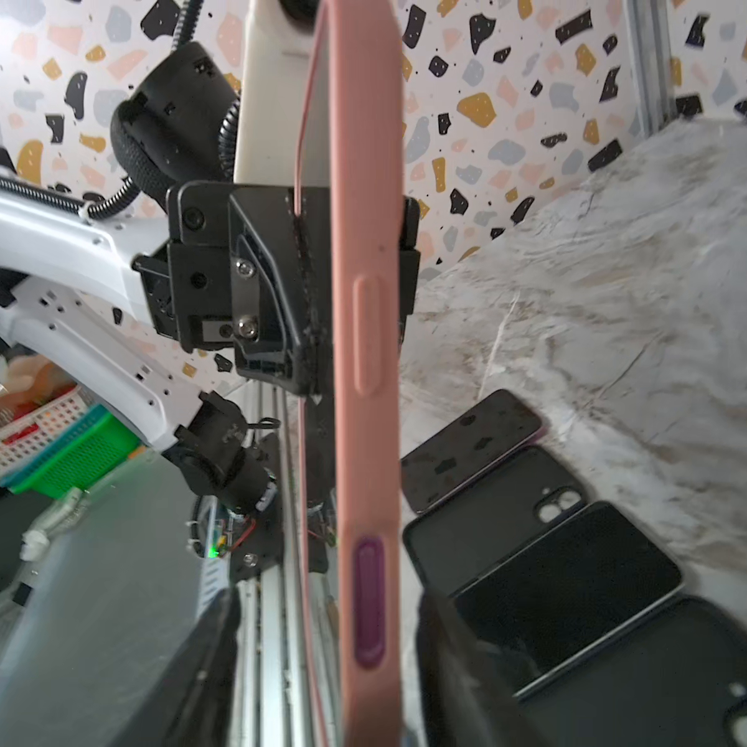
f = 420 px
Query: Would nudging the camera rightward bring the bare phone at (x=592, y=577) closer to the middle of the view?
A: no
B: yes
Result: B
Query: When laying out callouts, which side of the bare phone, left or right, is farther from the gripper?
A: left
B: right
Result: B
